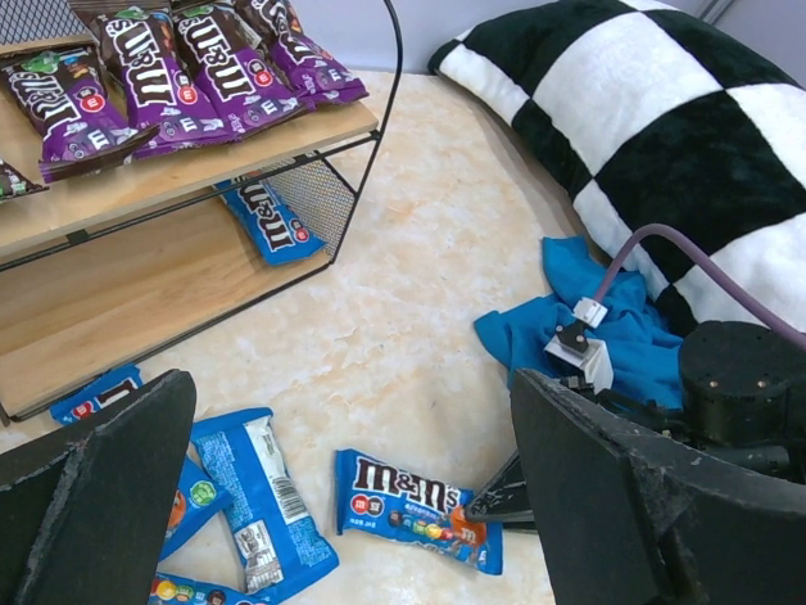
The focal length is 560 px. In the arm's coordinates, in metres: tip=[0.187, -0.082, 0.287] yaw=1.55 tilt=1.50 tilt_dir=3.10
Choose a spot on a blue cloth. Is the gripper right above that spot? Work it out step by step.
Blue cloth: pixel (620, 321)
Spot straight below the gripper: (244, 572)
Offset right in the picture ≈ 0.317 m
Offset up in the picture ≈ 0.221 m
Picture right, in the arm's axes = (cos(yaw), sin(yaw)) = (cos(1.55), sin(1.55)) = (0.021, 1.000)
Picture up, in the arm's axes = (-sin(yaw), cos(yaw)) = (-1.000, 0.021)
Move = offset right * picture right + offset up * picture up = 0.317 * (0.021, 1.000) + 0.221 * (-1.000, 0.021) = (-0.214, 0.322) m
Goal = tip + move = (0.187, -0.082) + (-0.214, 0.322) = (-0.027, 0.240) m
Length of the move = sqrt((-0.214)^2 + 0.322^2) = 0.387 m
Lined up (within 0.02 m)? 0.387 >= 0.02, so no
